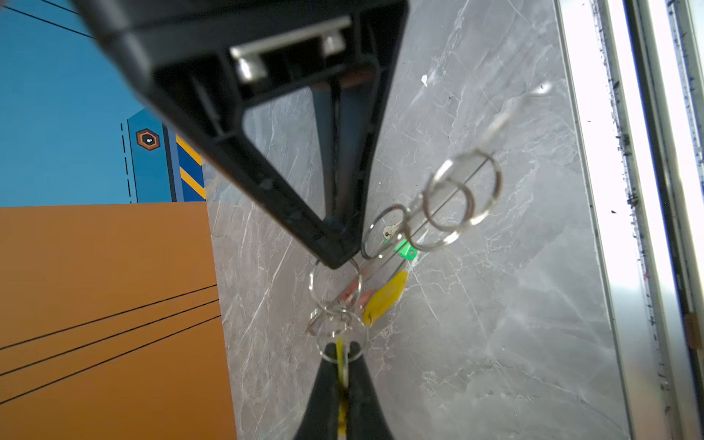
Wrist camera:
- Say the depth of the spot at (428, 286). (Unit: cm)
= 31.0
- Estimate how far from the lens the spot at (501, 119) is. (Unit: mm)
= 255
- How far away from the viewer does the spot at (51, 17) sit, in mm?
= 465
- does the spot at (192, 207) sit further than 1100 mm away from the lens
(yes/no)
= No.
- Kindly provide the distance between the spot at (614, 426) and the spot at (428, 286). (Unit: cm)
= 18.7
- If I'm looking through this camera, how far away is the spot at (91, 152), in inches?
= 19.0
